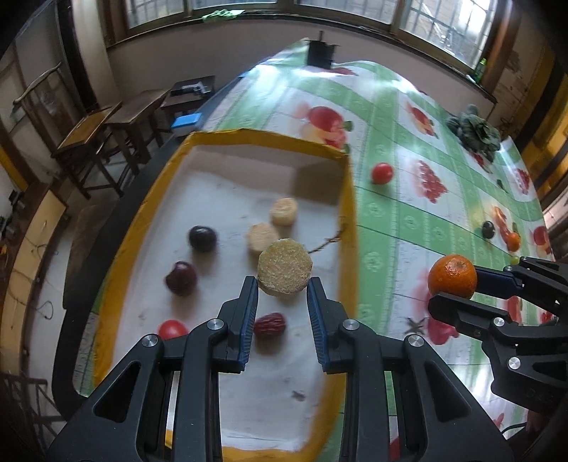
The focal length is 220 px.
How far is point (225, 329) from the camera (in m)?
0.077
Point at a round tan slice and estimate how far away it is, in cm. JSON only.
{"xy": [284, 266], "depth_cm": 12.0}
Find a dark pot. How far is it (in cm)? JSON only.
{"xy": [321, 53], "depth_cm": 32.5}
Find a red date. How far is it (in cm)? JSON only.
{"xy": [269, 323], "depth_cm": 16.2}
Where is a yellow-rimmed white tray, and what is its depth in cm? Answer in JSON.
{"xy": [349, 213], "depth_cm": 19.1}
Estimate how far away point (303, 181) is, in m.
0.244
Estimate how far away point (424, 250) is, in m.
0.225
